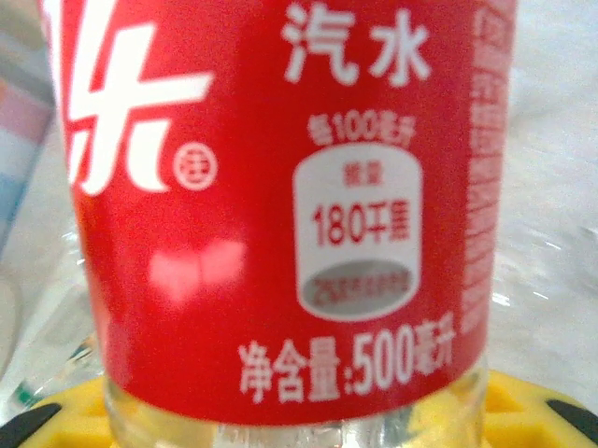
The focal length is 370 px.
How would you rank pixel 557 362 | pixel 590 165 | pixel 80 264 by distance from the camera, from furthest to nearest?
1. pixel 80 264
2. pixel 590 165
3. pixel 557 362

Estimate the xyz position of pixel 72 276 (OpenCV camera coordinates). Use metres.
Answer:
(-0.306, 0.071, 0.502)

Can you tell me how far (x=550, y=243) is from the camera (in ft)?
0.73

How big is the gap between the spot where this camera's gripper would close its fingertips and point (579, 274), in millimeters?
200

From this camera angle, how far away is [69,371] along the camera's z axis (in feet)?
1.42

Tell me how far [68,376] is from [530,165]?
51.3 centimetres

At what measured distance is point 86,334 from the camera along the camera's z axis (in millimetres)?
440

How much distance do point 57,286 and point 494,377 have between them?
58.3cm

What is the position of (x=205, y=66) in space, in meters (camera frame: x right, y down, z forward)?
(-0.012, -0.022, 0.050)

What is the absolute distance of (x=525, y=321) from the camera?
8.46 inches

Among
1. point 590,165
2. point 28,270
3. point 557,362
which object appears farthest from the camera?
point 28,270

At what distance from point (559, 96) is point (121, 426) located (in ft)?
1.00

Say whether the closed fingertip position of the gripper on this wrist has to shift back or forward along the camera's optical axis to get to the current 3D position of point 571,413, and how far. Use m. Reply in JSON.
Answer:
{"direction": "back", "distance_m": 0.035}

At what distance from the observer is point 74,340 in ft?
1.47

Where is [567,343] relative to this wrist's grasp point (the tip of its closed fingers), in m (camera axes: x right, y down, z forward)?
(0.150, 0.031, 0.109)

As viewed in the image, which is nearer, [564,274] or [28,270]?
[564,274]

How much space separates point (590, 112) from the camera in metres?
0.23

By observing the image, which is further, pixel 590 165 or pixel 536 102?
pixel 536 102

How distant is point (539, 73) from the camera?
0.847 feet

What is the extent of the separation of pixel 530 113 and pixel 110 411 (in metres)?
0.29

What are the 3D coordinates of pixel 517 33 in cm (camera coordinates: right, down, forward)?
(16.9, -14.6, 27.7)

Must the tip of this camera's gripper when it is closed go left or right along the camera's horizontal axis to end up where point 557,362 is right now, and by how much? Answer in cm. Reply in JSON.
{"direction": "right", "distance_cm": 14.4}

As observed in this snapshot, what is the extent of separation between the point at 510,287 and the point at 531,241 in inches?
1.27

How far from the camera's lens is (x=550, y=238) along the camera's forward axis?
22.2 cm

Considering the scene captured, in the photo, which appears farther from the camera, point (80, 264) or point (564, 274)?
point (80, 264)

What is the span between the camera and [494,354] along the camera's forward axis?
21.8 cm

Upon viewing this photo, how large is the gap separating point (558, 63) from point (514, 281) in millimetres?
158
